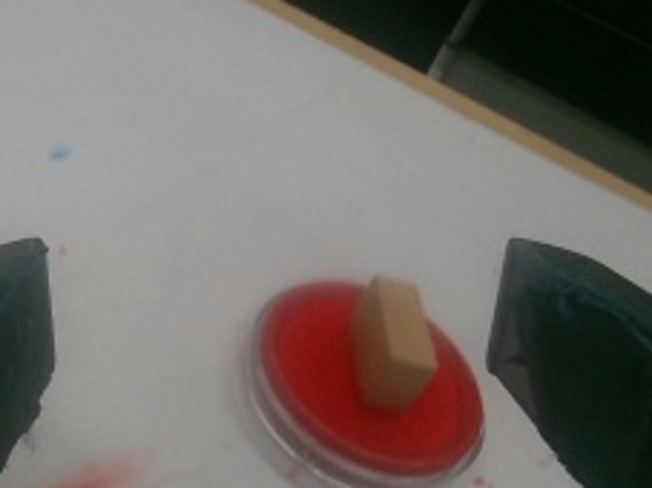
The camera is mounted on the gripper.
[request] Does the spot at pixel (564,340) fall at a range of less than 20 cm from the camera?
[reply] yes
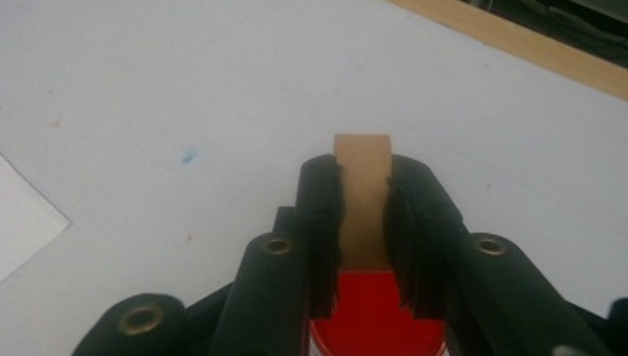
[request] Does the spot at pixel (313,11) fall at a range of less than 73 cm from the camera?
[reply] yes
